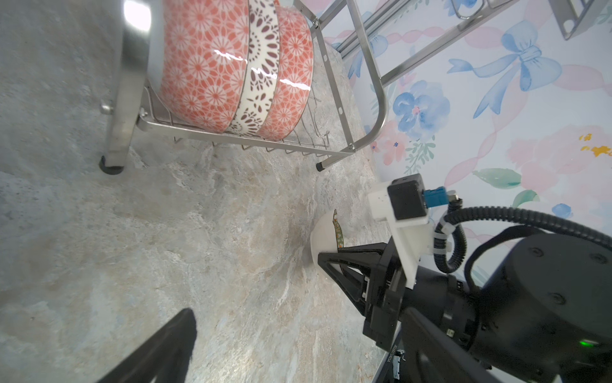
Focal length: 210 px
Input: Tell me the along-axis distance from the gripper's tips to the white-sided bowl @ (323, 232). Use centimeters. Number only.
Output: 17.8
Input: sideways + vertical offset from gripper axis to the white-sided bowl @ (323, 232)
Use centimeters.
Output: 3.2 right, 8.4 down
